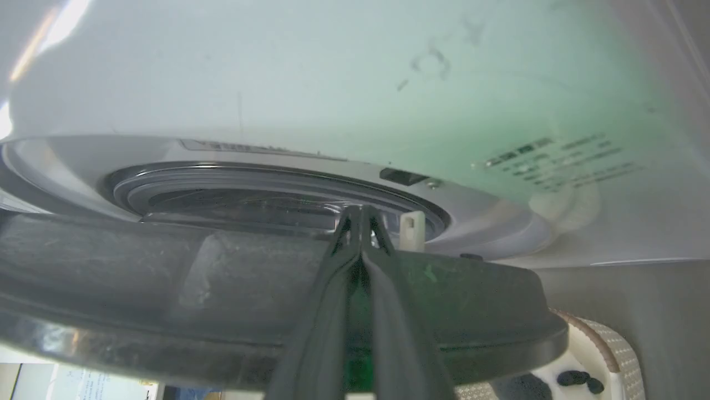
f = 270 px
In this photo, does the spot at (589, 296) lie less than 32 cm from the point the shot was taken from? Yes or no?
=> no
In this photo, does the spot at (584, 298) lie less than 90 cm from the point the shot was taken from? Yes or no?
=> yes
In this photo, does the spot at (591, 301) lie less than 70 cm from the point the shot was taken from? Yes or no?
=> yes
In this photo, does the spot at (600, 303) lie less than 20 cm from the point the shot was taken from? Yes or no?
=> no
